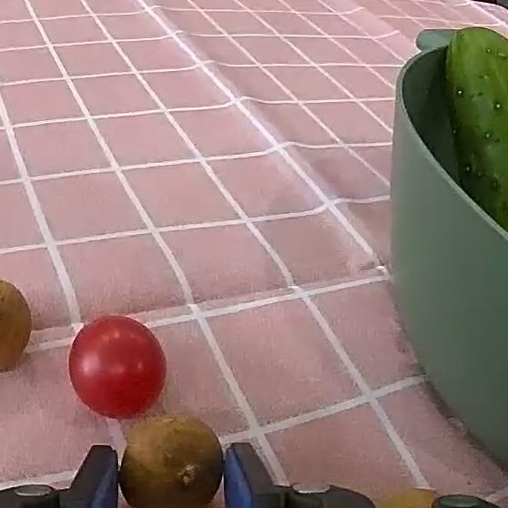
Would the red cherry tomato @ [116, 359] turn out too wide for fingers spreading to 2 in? no
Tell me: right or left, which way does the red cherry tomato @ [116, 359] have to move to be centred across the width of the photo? right
